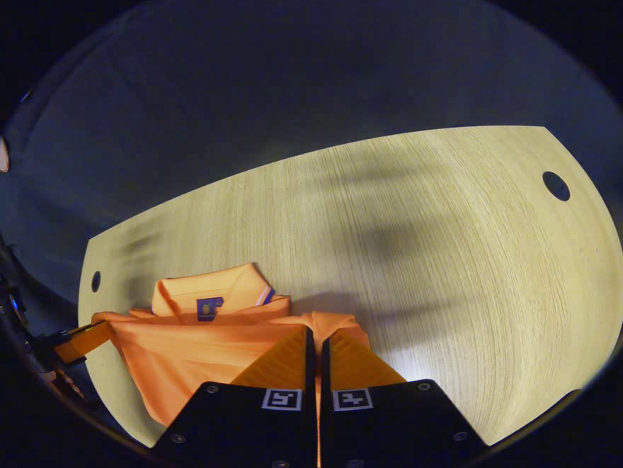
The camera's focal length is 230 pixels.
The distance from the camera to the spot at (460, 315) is 15.9 cm.
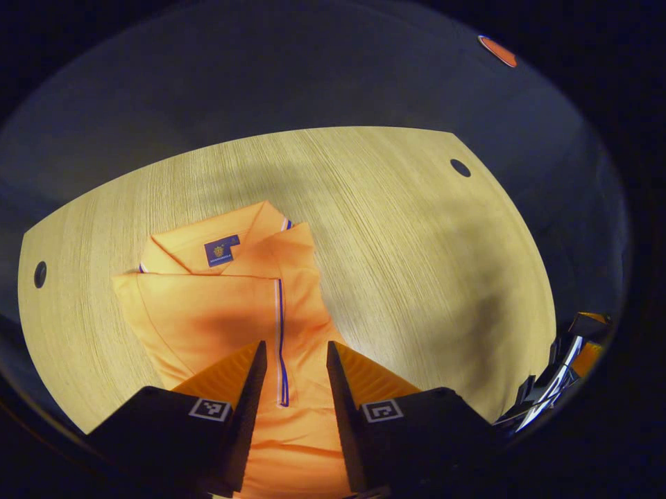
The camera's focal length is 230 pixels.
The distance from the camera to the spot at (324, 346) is 20.2 cm.
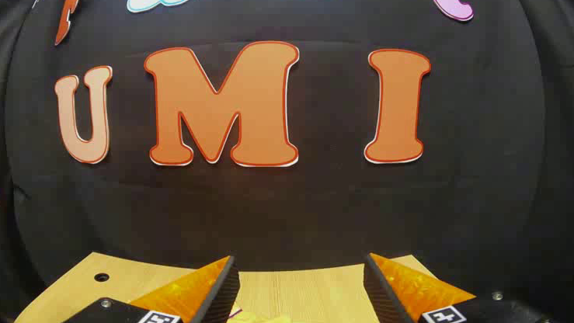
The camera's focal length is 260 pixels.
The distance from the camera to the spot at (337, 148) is 56.3 cm.
